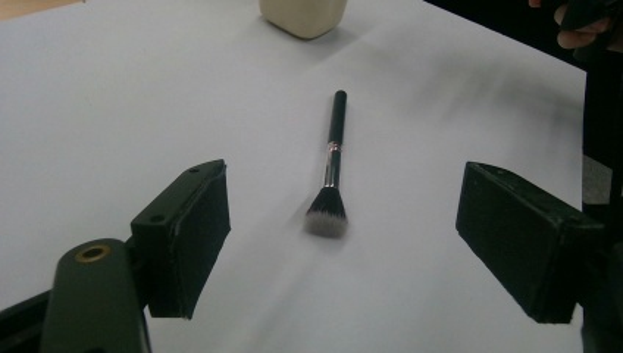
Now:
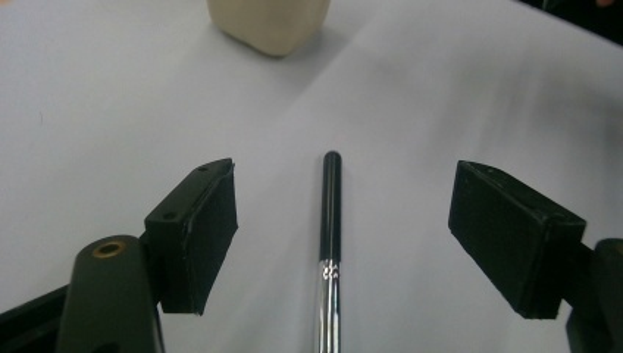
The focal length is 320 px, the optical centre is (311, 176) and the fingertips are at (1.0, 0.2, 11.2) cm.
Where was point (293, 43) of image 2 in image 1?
[318, 28]
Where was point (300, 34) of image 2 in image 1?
[323, 22]
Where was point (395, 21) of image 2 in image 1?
[394, 30]
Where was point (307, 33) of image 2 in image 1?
[329, 23]
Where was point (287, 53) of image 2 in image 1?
[313, 37]
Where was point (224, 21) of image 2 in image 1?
[268, 12]
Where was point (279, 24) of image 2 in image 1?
[310, 12]
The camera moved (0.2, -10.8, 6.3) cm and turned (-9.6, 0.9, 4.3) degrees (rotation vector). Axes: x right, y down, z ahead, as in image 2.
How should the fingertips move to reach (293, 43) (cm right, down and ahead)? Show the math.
In image 1: (318, 28)
Lens distortion: small
Without the rotation = (318, 28) rotated by (9.6, -0.9, -4.3) degrees = (299, -43)
Disparity in y = -43 - 43 = -86 px
Pixels from centre = -43 - 176 = -219 px
Depth = (focal length * move down - pixels from centre * move ahead) / disparity = (320 * (-10.8) - (-219) * 6.3) / (-86) = (-3456 - (-1379.7)) / (-86) = -2076.3 / (-86) = 24.1 cm
Right of the camera = (x - centre x) * depth / focal length = (293 - 311) * 24.1 / 320 = -1.4 cm
Down from the camera = (y - centre y) * depth / focal length = (43 - 176) * 24.1 / 320 = -10.0 cm
From the fingertips = (right, down, depth) - fingertips = (-1.4, -10.0, 24.1) - (1.0, 0.2, 11.2) = (-2.4, -10.2, 12.9) cm
Between the fingers? no
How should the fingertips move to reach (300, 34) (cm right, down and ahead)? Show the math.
In image 1: (323, 22)
Lens distortion: small
Without the rotation = (323, 22) rotated by (9.6, -0.9, -4.3) degrees = (304, -51)
Disparity in y = -51 - 34 = -85 px
Pixels from centre = -51 - 176 = -227 px
Depth = (focal length * move down - pixels from centre * move ahead) / disparity = (320 * (-10.8) - (-227) * 6.3) / (-85) = (-3456 - (-1430.1)) / (-85) = -2025.9 / (-85) = 23.8 cm
Right of the camera = (x - centre x) * depth / focal length = (300 - 311) * 23.8 / 320 = -0.8 cm
Down from the camera = (y - centre y) * depth / focal length = (34 - 176) * 23.8 / 320 = -10.6 cm
From the fingertips = (right, down, depth) - fingertips = (-0.8, -10.6, 23.8) - (1.0, 0.2, 11.2) = (-1.8, -10.8, 12.6) cm
Between the fingers? no
